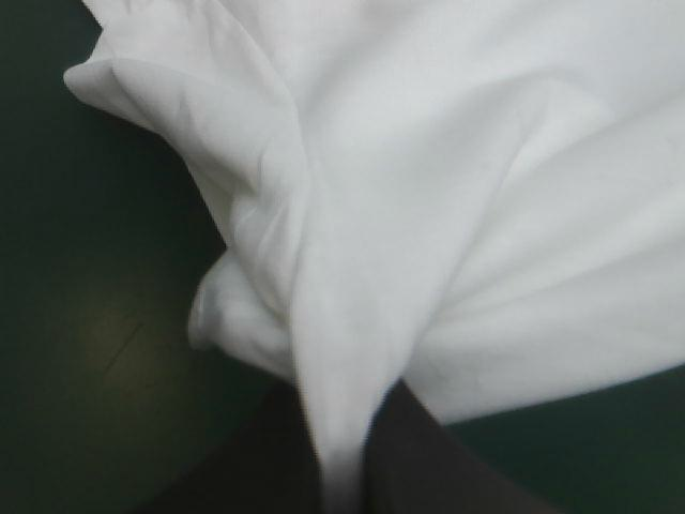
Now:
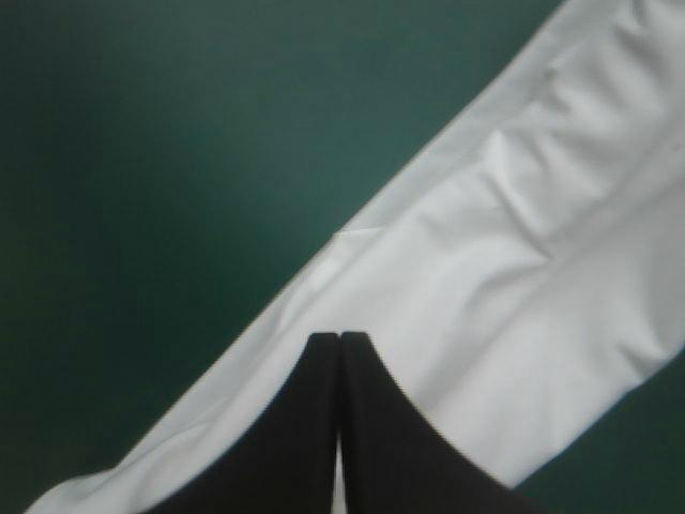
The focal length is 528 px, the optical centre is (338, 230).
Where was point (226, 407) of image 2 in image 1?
out of view
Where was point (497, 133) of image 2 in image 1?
out of view
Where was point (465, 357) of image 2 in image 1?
out of view
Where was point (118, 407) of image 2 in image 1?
out of view
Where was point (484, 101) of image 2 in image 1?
out of view
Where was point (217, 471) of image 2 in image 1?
on the gripper
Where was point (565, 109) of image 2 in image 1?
out of view
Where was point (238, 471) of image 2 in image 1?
on the gripper
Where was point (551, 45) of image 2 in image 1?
out of view
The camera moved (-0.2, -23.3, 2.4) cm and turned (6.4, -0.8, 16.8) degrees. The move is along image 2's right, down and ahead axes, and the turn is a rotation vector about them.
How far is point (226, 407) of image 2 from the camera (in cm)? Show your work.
In image 1: out of view, so can't triangulate
Estimated depth: about 24.3 cm
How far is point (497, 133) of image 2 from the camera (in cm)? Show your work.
In image 1: out of view, so can't triangulate
Estimated depth: about 25.2 cm
